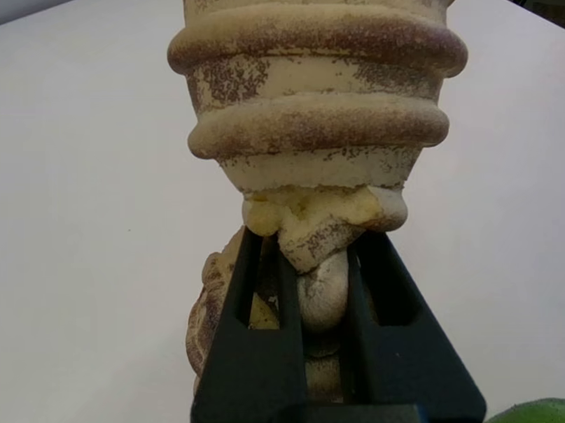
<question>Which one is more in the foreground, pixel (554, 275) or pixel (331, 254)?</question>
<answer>Pixel (331, 254)</answer>
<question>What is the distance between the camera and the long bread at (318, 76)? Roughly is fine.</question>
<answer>3 inches</answer>
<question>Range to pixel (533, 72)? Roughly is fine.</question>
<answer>14 inches</answer>
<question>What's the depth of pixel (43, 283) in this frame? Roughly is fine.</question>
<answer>8 inches</answer>
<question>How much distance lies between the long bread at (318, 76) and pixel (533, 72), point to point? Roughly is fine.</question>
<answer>14 inches</answer>
